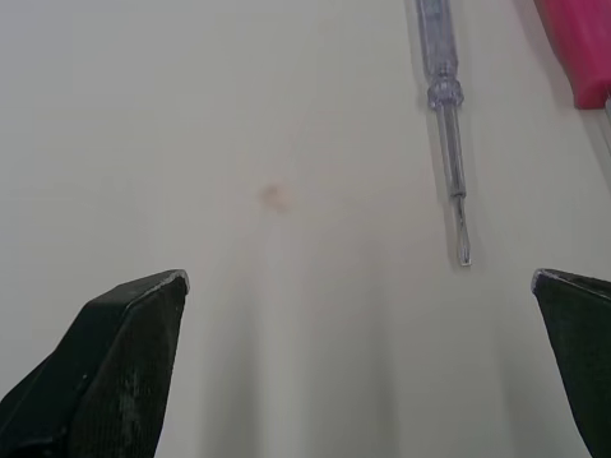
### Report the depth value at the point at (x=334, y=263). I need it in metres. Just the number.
0.166

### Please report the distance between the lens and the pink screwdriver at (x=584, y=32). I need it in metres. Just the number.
0.181

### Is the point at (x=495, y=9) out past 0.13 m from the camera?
Yes

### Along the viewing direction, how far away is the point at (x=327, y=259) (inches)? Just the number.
6.5

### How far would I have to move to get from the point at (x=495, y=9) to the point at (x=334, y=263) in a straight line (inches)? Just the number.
5.1

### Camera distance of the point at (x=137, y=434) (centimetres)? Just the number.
7.3

